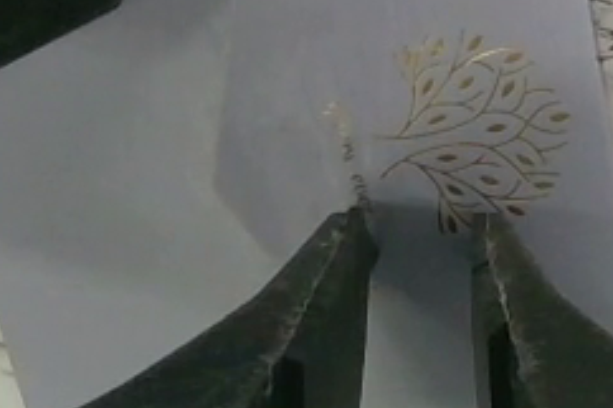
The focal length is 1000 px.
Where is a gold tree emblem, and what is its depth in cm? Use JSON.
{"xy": [485, 127], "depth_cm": 14.7}
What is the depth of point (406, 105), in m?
0.148
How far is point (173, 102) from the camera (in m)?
0.155
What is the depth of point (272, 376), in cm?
8.9
